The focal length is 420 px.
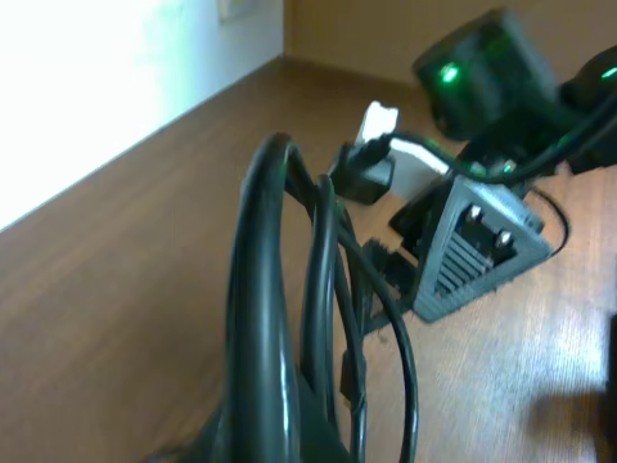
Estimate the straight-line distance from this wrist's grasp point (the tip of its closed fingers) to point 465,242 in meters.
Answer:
0.17

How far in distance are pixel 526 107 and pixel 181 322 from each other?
380 mm

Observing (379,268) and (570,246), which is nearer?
(379,268)

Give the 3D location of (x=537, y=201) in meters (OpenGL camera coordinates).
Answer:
(0.343, 0.045, -0.650)

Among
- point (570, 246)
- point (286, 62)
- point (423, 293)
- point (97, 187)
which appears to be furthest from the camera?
point (286, 62)

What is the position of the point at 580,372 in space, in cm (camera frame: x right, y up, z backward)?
(27.7, -14.4, -44.4)

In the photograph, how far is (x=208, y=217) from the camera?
585 millimetres

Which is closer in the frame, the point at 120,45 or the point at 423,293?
the point at 423,293

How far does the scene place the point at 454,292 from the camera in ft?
0.75

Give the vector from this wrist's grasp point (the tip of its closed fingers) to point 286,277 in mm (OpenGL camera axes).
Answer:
(-20, -22, -419)

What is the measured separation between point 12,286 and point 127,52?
39.0 centimetres

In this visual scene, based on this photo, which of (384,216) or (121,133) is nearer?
(384,216)

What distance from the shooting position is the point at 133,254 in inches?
20.76

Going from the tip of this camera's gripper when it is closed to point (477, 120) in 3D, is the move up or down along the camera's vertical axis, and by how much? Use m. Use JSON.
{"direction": "up", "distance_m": 0.112}

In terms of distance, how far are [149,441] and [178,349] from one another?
0.10 m

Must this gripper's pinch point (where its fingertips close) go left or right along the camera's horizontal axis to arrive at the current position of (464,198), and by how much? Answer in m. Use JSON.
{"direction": "right", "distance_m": 0.092}

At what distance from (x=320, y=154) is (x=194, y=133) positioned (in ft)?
0.78

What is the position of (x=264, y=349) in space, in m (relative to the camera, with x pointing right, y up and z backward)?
(-0.006, -0.017, -0.060)

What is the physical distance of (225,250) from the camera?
0.54 metres

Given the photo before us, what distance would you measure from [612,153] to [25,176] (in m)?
0.65

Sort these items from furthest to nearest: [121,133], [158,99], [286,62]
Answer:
1. [286,62]
2. [158,99]
3. [121,133]

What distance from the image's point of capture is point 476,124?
304 mm

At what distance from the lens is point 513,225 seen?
232 mm

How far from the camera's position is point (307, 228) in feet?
1.90

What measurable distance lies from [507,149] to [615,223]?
0.44 m

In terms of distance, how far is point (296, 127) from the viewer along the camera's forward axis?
2.567ft

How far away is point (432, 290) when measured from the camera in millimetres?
226
